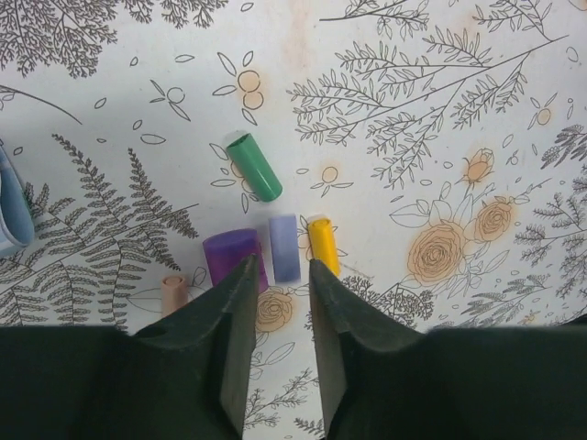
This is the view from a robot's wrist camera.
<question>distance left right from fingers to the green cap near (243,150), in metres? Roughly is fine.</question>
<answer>I'd say 0.02 metres left.</answer>
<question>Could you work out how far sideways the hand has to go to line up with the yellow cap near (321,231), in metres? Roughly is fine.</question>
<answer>About 0.02 metres right.</answer>
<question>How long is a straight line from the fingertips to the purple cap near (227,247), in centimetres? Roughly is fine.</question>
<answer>That's about 3 centimetres.</answer>
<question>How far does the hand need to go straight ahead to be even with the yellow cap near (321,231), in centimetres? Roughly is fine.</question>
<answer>3 centimetres more.</answer>
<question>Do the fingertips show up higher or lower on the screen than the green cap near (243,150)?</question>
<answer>In the picture, the fingertips appear lower than the green cap near (243,150).</answer>
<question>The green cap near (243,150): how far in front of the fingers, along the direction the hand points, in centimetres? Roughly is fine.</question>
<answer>4 centimetres ahead.</answer>
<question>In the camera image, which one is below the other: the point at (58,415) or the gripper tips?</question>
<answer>In the camera image, the point at (58,415) is below the gripper tips.</answer>
